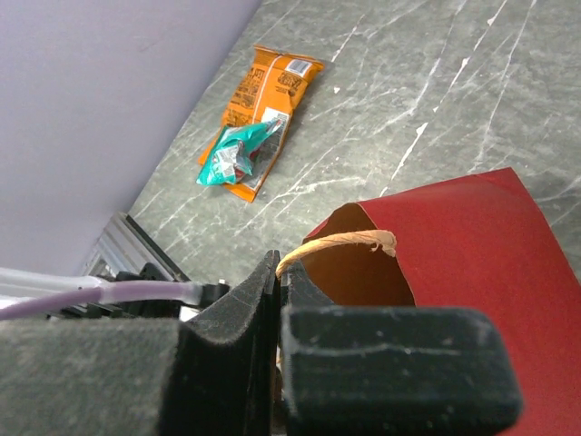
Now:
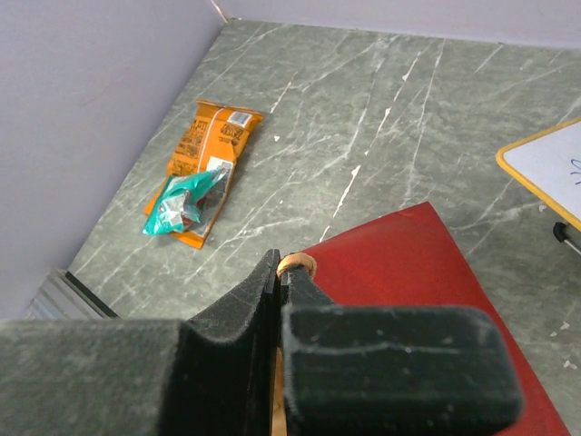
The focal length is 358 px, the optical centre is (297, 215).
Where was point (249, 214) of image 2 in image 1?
[302, 170]
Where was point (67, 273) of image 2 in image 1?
[128, 217]
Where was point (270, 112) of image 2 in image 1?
[331, 60]
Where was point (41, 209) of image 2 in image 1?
[104, 154]
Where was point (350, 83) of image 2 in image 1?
[424, 28]
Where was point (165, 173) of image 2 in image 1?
[220, 124]
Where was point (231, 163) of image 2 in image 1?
[286, 114]
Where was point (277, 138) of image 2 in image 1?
[337, 90]
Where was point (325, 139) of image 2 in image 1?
[390, 92]
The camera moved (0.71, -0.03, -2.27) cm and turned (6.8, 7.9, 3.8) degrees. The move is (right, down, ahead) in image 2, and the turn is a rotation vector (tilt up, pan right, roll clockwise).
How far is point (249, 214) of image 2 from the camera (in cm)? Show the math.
In image 1: (302, 170)
Lens distortion: small
With the camera's turn undone = (302, 170) rotated by (-6.8, -7.9, -3.8) degrees = (251, 214)
Parallax in x = 251 − 249 = 2 px, too small to triangulate
Depth ≈ 63.5 cm
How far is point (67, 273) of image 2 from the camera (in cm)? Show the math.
In image 1: (128, 217)
Lens distortion: small
With the camera's turn undone = (128, 217) rotated by (-6.8, -7.9, -3.8) degrees = (63, 276)
Parallax in x = 63 − 67 = -4 px, too small to triangulate
Depth ≈ 77.3 cm
